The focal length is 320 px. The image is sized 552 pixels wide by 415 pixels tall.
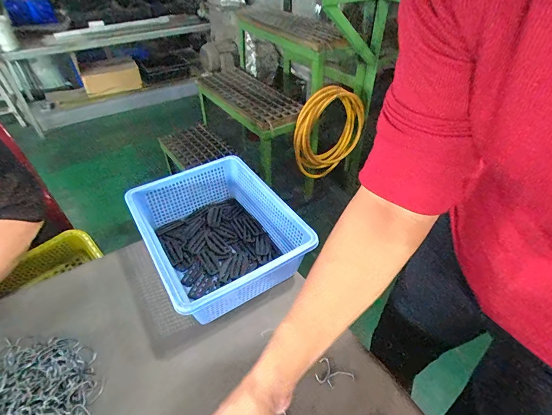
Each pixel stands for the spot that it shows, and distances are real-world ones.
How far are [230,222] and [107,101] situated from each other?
2115 mm

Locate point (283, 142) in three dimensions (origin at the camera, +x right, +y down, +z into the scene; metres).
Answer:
(0.034, -0.290, 1.414)

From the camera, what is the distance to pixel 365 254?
0.305m

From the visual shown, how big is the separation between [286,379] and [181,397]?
21.5 centimetres

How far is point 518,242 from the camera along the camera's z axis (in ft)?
1.017

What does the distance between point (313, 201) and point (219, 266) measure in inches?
55.90

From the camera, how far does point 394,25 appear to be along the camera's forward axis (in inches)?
50.86

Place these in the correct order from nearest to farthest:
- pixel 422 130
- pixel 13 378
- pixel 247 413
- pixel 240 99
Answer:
1. pixel 422 130
2. pixel 247 413
3. pixel 13 378
4. pixel 240 99

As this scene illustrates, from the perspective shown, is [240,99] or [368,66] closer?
[368,66]

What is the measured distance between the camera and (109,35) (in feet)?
6.976

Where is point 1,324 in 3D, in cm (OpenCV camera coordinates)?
(-43.1, 18.4, 49.7)

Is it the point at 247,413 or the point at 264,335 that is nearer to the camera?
the point at 247,413

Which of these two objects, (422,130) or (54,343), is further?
(54,343)

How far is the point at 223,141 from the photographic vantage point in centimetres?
179.0

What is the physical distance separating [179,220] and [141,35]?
2249mm

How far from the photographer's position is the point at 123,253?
24.07 inches

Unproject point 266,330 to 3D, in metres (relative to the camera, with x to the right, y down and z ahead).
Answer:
(-0.015, 0.194, 0.500)

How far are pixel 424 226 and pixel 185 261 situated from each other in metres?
0.436

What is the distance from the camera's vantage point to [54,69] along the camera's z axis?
223.9cm

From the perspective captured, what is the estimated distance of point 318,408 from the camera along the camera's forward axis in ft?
1.370

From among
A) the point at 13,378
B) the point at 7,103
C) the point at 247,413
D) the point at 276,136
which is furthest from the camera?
the point at 7,103

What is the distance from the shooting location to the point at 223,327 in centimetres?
50.4

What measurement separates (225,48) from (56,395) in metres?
2.321
